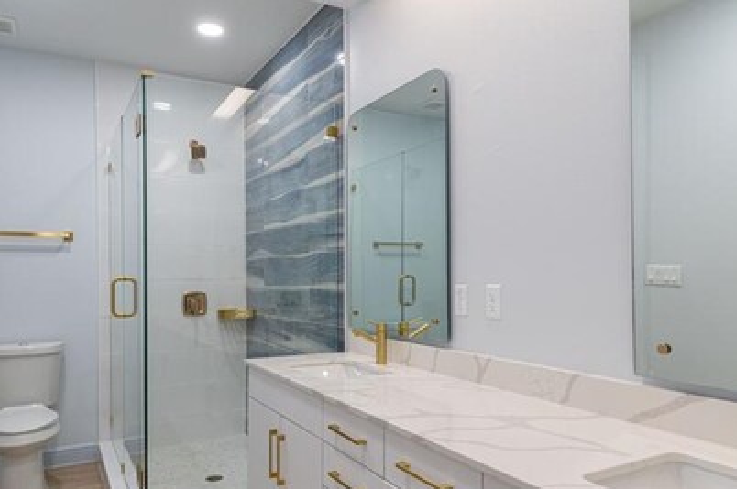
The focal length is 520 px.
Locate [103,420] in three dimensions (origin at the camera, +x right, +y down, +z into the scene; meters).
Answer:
(-1.78, 1.19, 3.39)

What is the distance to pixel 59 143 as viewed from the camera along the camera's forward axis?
3.37m

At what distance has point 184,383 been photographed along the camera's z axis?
2645 mm

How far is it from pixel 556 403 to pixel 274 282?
1.87m

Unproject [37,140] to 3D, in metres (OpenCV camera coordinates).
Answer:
(-2.13, -0.66, 3.31)

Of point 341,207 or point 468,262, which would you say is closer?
point 468,262

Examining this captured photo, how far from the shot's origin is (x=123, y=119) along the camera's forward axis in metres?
3.08

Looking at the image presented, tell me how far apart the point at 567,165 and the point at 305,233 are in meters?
1.64

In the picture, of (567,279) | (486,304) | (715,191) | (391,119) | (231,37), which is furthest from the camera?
(231,37)

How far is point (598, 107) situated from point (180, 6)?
229cm

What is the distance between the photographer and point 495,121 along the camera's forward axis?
1.74 metres

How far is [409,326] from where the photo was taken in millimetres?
2102

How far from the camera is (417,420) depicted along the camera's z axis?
4.22 feet

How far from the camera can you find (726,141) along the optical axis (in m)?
1.14

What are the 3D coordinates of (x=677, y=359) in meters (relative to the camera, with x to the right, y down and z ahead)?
(0.70, 0.26, 1.19)

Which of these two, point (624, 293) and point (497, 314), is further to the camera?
point (497, 314)

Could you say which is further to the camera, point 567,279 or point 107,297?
point 107,297

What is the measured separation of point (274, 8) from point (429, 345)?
2.01 metres

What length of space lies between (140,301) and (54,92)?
1781 millimetres

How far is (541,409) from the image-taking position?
1.39 m

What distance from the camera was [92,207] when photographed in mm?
3454

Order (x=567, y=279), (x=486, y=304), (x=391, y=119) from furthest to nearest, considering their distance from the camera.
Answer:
(x=391, y=119) → (x=486, y=304) → (x=567, y=279)

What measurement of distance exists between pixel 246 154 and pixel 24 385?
191 cm
